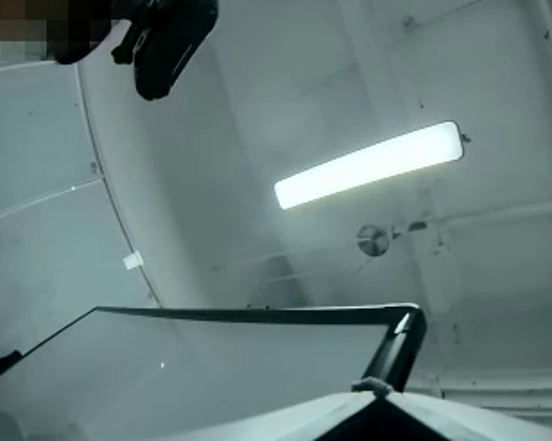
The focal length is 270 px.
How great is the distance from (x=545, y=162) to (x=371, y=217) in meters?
1.243

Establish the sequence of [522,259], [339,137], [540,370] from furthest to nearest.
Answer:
[339,137] → [522,259] → [540,370]

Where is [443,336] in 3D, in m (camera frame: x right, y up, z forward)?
(1.198, -0.861, 1.615)

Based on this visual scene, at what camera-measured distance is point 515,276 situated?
4.270ft

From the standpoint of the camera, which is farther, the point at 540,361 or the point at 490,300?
the point at 490,300

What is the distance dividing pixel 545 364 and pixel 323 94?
8.039 feet

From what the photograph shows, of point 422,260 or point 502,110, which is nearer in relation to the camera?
point 502,110

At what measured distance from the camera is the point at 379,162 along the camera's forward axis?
4.065 feet

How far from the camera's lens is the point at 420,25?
1.404 metres

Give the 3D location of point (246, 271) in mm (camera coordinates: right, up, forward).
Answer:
(-285, -469, 2611)

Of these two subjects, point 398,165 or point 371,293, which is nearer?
point 398,165

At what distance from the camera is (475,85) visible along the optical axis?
4.191ft

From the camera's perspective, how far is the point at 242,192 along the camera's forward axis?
2649 millimetres

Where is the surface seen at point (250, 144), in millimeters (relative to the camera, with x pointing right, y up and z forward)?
(-252, 693, 2604)

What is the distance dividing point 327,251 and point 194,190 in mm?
1289

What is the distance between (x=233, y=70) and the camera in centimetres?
253.3

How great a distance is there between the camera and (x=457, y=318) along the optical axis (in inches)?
64.09

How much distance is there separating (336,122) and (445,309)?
163.5cm

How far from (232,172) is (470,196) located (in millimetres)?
2031

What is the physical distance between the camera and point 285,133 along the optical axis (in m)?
2.318

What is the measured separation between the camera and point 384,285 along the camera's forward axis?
6.366 ft

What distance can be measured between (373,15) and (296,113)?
92.8 centimetres

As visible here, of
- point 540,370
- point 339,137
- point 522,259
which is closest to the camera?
point 540,370
